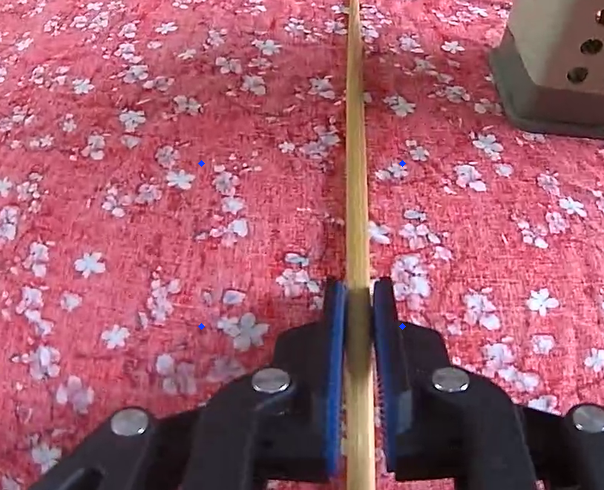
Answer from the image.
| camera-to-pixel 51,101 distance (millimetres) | 173 |
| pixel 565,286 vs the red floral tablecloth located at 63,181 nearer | pixel 565,286 |
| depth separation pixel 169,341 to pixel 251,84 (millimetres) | 53 |
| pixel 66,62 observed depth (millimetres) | 187 |
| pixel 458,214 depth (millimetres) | 143 |
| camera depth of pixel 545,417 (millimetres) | 72 |
